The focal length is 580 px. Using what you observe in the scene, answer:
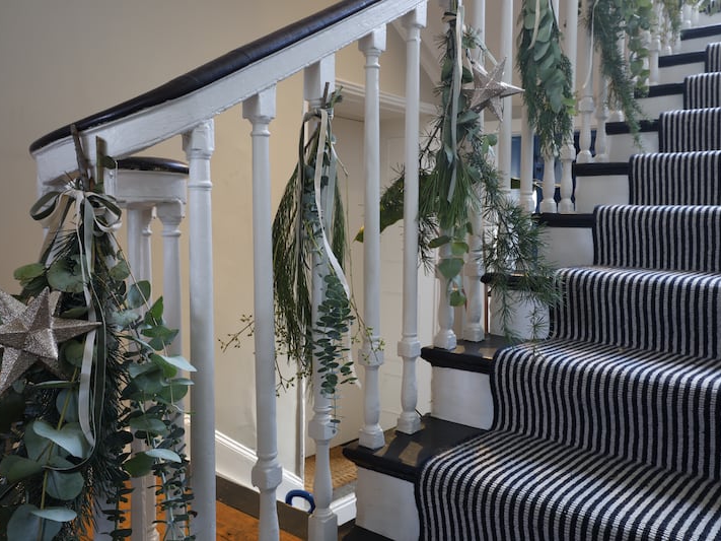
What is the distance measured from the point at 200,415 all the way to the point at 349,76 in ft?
7.73

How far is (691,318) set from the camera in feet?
3.92

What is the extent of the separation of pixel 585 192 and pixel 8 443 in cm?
159

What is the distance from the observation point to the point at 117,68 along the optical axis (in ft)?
6.99

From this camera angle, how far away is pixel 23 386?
2.30ft

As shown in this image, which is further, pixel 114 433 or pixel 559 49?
pixel 559 49

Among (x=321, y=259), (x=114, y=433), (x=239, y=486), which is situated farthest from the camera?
(x=239, y=486)

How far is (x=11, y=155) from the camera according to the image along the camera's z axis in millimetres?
1895

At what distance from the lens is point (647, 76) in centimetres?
190

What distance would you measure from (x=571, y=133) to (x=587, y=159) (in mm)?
307

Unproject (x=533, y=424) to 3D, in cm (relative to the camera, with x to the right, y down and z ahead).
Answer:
(36, 32, 118)

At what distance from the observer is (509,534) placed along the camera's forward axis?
0.96 metres

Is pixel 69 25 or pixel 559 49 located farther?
pixel 69 25

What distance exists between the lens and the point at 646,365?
1.11 m

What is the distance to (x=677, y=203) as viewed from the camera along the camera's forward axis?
1577mm

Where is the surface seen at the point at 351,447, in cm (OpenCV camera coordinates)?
(-2, 37, 121)

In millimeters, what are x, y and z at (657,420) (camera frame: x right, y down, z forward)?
(535, 270, 1035)

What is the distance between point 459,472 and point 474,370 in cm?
27

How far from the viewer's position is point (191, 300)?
0.92 meters

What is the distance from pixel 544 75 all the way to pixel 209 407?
106 cm

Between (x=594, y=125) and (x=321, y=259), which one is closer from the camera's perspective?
(x=321, y=259)

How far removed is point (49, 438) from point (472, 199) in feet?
2.90

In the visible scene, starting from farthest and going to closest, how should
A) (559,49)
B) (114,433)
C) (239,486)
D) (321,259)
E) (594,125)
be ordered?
(594,125), (239,486), (559,49), (321,259), (114,433)
